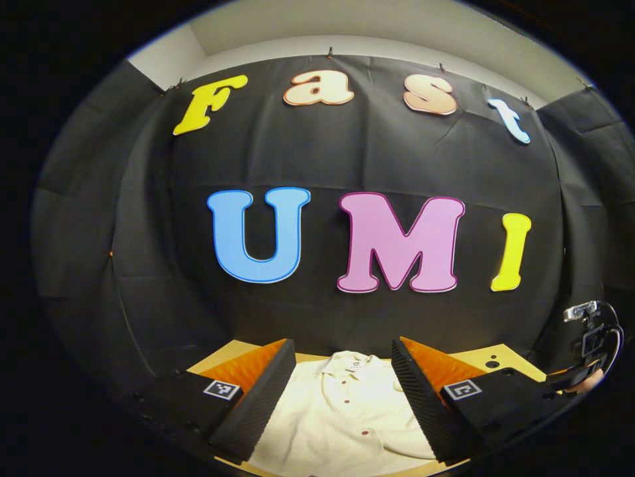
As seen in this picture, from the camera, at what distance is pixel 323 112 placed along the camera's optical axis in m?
0.546

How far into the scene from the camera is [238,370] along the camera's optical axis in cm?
9.1

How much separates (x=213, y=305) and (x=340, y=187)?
0.642 meters

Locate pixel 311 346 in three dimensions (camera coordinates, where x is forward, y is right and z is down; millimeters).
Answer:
(653, -31, 425)

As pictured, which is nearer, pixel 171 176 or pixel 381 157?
pixel 381 157

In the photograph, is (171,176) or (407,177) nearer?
(407,177)

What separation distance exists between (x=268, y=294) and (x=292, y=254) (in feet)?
0.568

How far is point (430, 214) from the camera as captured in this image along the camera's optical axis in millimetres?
521

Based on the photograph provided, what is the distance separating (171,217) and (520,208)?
1.263m

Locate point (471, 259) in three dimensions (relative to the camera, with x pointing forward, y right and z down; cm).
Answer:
(51.8, 46.8, 7.1)

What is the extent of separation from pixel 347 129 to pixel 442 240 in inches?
18.11

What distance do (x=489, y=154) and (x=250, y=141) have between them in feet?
2.584

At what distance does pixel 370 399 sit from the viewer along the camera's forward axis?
36.1cm

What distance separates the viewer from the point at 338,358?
620 millimetres

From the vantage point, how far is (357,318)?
0.603 metres

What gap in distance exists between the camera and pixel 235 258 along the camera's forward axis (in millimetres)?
627

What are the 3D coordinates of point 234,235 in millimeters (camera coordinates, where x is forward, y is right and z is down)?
(618, -257, -11)

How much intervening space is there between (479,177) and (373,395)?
774mm

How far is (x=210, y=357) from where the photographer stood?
59.6cm

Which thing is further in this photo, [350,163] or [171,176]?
[171,176]

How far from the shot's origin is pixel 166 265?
678mm
